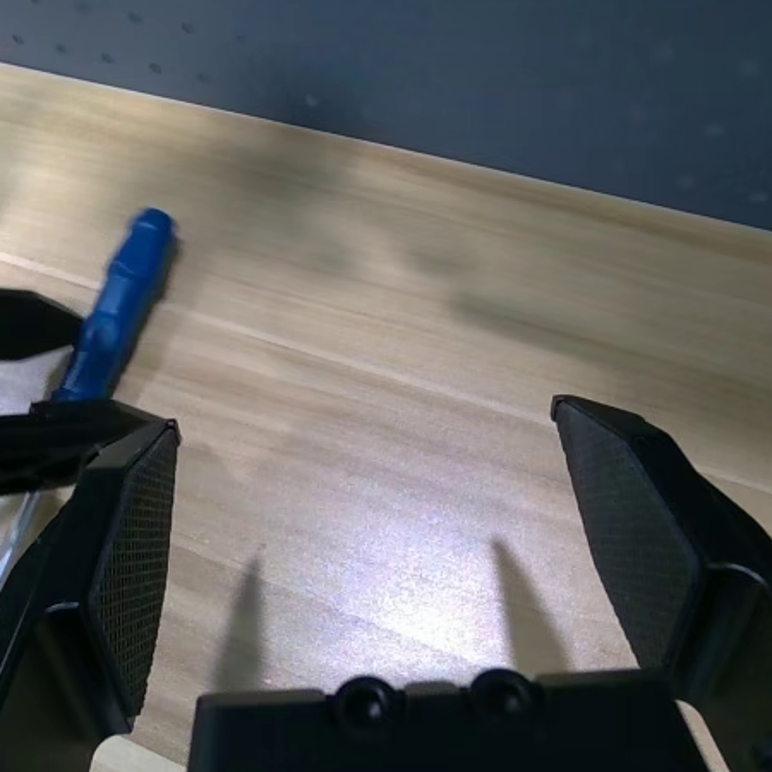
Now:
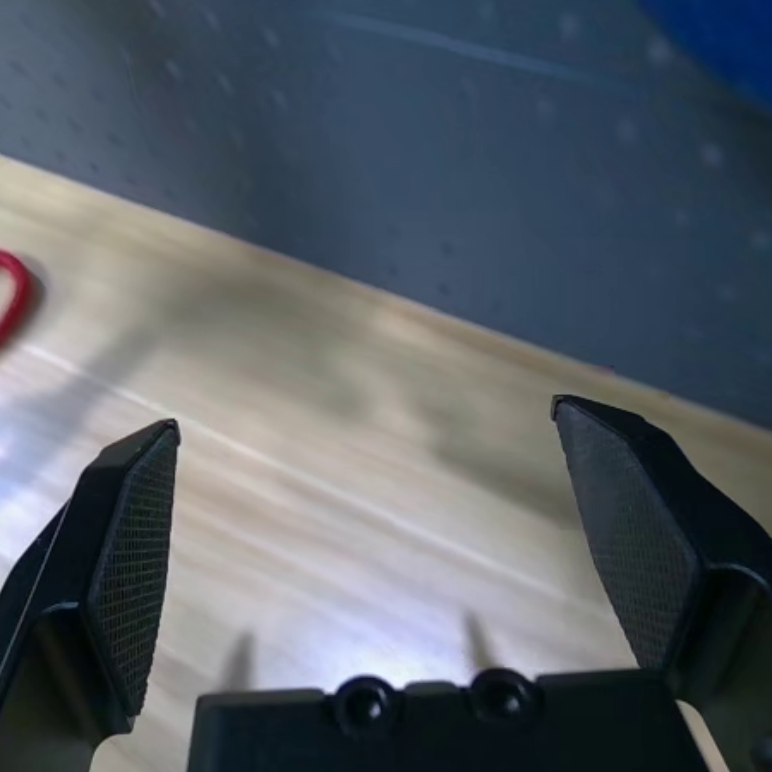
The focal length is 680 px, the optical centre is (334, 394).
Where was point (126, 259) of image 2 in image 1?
[69, 141]
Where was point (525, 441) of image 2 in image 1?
[531, 279]
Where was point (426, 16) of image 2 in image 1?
out of view
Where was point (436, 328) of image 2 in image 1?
[420, 171]
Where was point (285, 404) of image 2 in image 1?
[266, 272]
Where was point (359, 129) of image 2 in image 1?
out of view
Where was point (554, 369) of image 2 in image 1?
[550, 200]
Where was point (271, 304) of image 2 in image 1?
[237, 168]
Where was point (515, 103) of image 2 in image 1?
out of view
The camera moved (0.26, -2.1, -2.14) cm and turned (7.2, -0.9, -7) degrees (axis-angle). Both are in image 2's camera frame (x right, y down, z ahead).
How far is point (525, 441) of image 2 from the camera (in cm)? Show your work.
Match in image 1: (531, 279)
Lens distortion: small
Without the rotation = (531, 279) rotated by (-7.2, 0.9, 7) degrees = (548, 390)
Shift in y = 390 - 441 = -51 px
Pixels from centre = 390 - 394 = -4 px
Depth = (focal length * move down - pixels from centre * move ahead) / shift = (680 * (-2.1) - (-4) * (-2.14)) / (-51) = (-1428 - 8.56) / (-51) = -1436.56 / (-51) = 28.2 cm
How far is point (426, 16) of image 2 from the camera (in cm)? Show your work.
Match in image 1: out of view, so can't triangulate
Depth ≈ 20.4 cm
